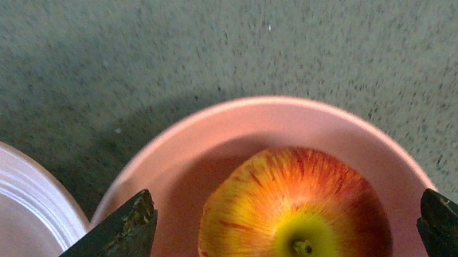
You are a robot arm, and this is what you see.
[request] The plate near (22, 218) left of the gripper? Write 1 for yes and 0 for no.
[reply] 1
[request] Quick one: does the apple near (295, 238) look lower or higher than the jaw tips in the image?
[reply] lower
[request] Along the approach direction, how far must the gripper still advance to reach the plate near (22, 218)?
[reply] 2.5 centimetres
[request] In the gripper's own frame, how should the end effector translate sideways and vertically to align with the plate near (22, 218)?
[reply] left 11.3 centimetres, down 3.8 centimetres
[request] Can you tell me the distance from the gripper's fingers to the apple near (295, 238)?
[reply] 1.5 centimetres
